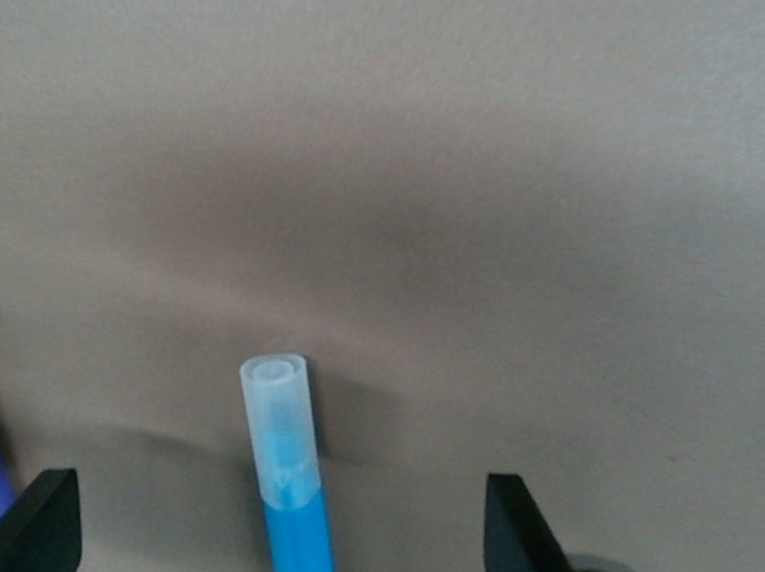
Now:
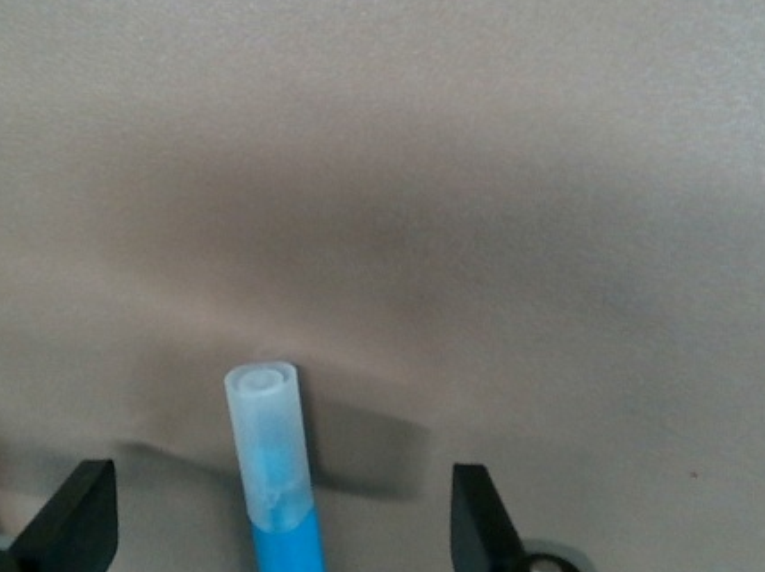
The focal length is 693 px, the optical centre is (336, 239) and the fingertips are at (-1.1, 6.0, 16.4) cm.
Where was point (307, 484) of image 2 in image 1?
[315, 465]
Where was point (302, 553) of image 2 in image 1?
[311, 528]
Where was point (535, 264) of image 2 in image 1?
[525, 264]
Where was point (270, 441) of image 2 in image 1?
[281, 425]
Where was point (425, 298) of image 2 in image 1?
[423, 294]
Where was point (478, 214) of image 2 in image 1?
[473, 218]
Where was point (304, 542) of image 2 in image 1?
[312, 518]
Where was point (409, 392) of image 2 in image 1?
[409, 379]
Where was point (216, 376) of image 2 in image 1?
[231, 364]
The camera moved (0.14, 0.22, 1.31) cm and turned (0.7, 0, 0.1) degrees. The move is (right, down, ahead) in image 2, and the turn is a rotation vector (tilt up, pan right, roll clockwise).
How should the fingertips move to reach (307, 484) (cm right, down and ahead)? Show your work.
Match in image 1: (315, 465)
Lens distortion: small
Without the rotation = (315, 465) rotated by (-0.7, 0, -0.1) degrees = (315, 474)
Parallax in y = 474 - 484 = -10 px
Pixels from centre = 474 - 239 = 235 px
Depth = (focal length * move down - pixels from centre * move ahead) / parallax = (693 * 0.22 - 235 * 1.31) / (-10) = (152.46 - 307.85) / (-10) = -155.39 / (-10) = 15.5 cm
Right of the camera = (x - centre x) * depth / focal length = (307 - 336) * 15.5 / 693 = -0.6 cm
Down from the camera = (y - centre y) * depth / focal length = (484 - 239) * 15.5 / 693 = 5.5 cm
Offset = (right, down, depth) - fingertips = (-0.6, 5.5, 15.5) - (-1.1, 6.0, 16.4) = (0.5, -0.5, -0.9) cm
Between the fingers? yes
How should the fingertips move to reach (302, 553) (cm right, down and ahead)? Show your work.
Match in image 1: (311, 528)
Lens distortion: small, but the shift is too small to rely on once the turn is undone
Depth by eye ~ 15.8 cm
Right of the camera = (x - centre x) * depth / focal length = (302 - 336) * 15.8 / 693 = -0.8 cm
Down from the camera = (y - centre y) * depth / focal length = (553 - 239) * 15.8 / 693 = 7.2 cm
Offset = (right, down, depth) - fingertips = (-0.8, 7.2, 15.8) - (-1.1, 6.0, 16.4) = (0.3, 1.2, -0.6) cm
Between the fingers? maybe
